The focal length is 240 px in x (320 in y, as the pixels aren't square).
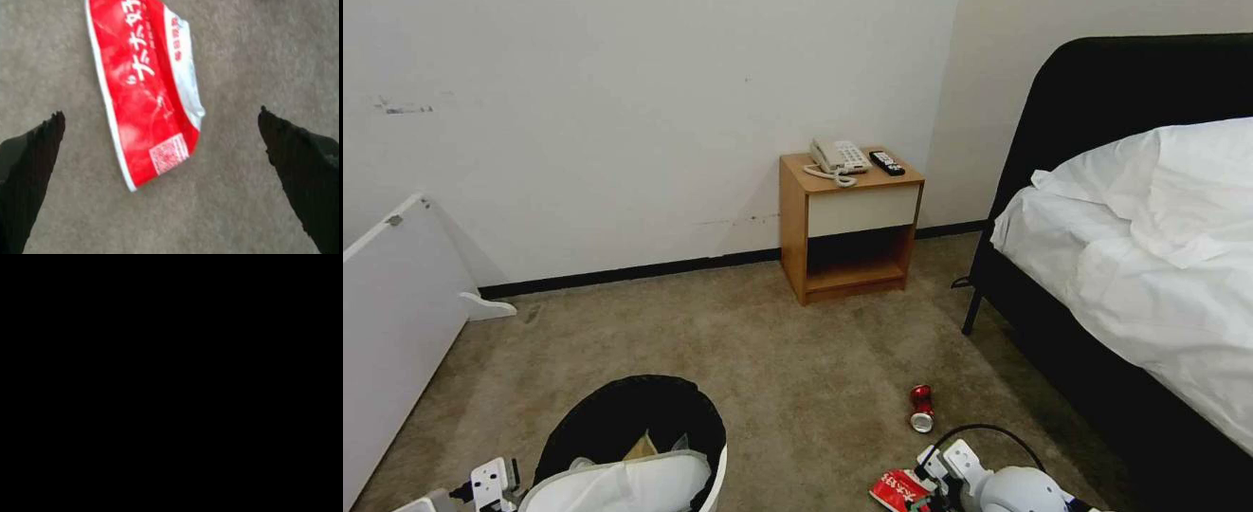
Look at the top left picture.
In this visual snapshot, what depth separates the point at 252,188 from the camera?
1.001ft

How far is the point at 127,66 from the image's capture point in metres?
0.236

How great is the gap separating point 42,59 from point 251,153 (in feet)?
0.833

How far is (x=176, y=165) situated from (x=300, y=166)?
0.496 ft

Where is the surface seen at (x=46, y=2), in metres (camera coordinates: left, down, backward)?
(0.126, -0.096, -0.232)

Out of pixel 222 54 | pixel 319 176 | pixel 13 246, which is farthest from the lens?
pixel 222 54

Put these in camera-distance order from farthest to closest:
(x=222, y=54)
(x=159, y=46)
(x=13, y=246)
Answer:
(x=222, y=54), (x=159, y=46), (x=13, y=246)

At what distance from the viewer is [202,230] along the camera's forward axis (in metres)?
0.280

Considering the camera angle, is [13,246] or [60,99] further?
[60,99]

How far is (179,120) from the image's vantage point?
0.766 feet

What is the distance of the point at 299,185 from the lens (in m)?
0.103

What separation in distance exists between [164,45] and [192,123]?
0.193 ft

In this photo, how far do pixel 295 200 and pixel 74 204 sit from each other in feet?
0.651

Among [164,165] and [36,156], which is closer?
[36,156]

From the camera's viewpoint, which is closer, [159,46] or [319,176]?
[319,176]

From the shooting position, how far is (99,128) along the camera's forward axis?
0.244m

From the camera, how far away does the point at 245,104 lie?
30.7 centimetres

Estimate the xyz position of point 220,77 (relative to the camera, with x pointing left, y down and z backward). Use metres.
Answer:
(-0.060, -0.045, -0.296)

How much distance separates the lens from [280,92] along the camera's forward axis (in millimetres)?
327

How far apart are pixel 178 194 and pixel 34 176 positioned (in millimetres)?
198

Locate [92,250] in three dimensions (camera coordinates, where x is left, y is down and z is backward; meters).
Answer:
(0.079, 0.095, -0.238)

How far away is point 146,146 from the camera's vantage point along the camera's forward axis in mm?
236

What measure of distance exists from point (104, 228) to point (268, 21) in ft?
0.925
